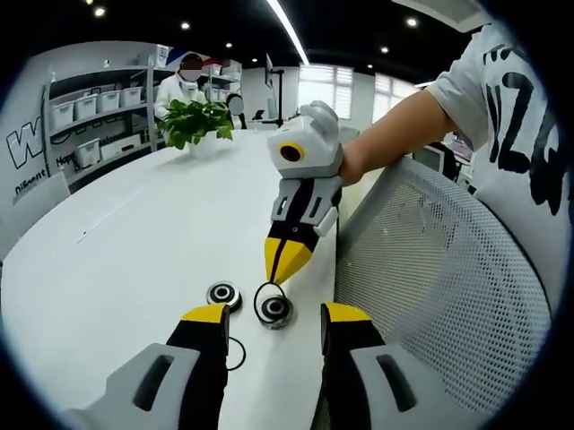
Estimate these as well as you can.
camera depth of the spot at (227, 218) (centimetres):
39
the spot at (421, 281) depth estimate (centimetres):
16
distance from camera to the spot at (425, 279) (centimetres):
15
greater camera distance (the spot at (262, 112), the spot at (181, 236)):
spot at (262, 112)
